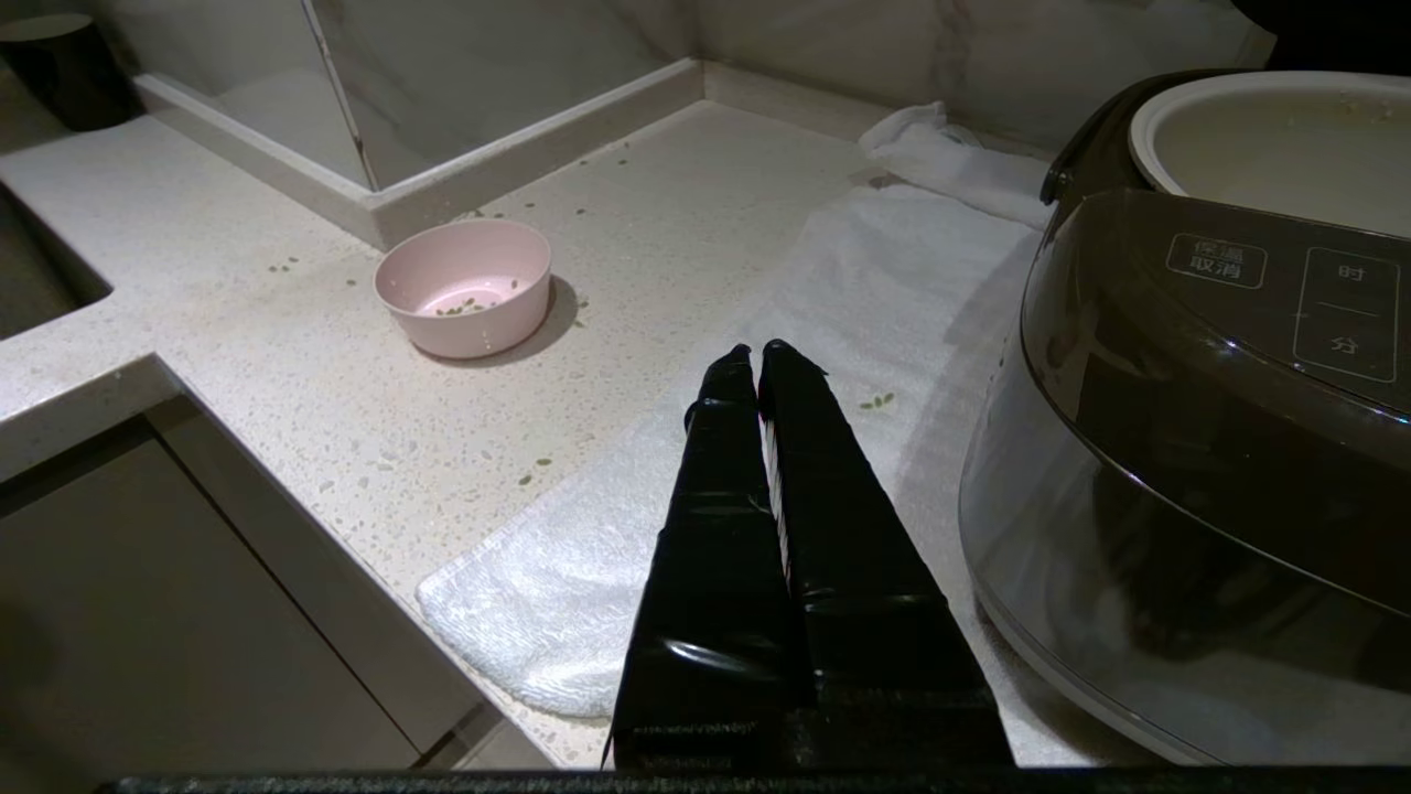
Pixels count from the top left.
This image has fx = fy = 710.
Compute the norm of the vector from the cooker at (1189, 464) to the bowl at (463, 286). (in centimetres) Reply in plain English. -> Going straight from the cooker at (1189, 464) to the bowl at (463, 286) covers 48.3 centimetres.
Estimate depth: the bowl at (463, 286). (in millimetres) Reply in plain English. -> The camera sees the bowl at (463, 286) at a depth of 534 millimetres.
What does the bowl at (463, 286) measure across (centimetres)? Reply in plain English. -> The breadth of the bowl at (463, 286) is about 11.8 centimetres.
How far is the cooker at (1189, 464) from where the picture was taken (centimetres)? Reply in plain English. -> The distance between the lens and the cooker at (1189, 464) is 17.8 centimetres.
